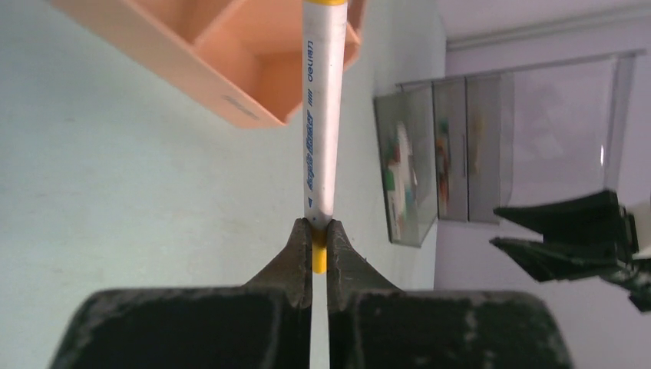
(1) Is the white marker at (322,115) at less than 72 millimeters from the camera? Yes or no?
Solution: no
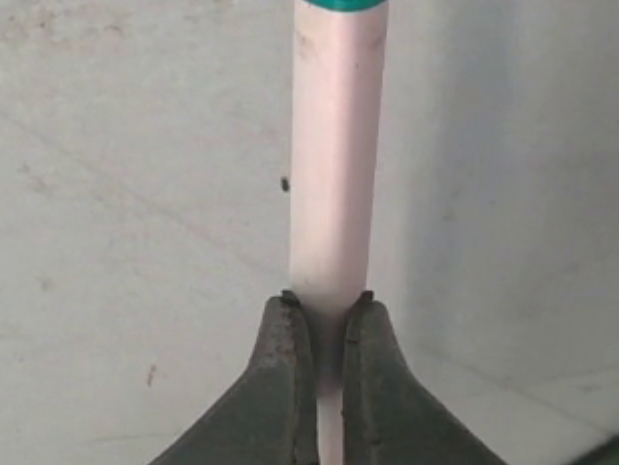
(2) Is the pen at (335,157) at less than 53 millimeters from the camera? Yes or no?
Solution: no
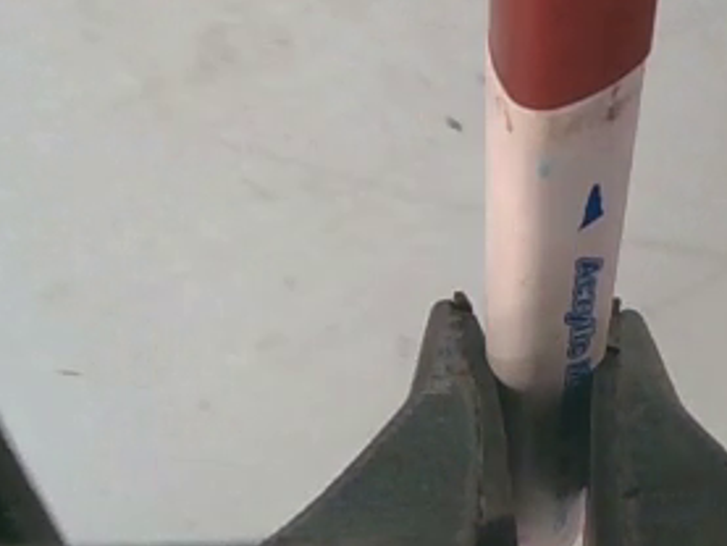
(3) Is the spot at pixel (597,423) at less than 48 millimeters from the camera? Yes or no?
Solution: no
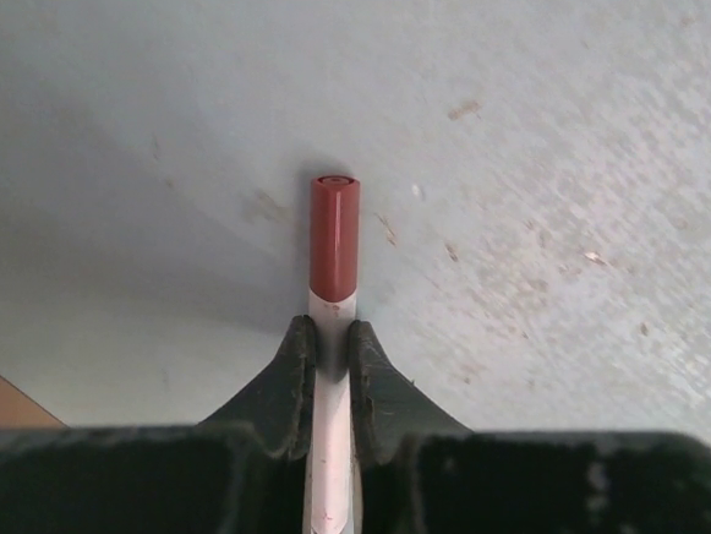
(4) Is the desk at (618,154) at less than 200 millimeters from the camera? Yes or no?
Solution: yes
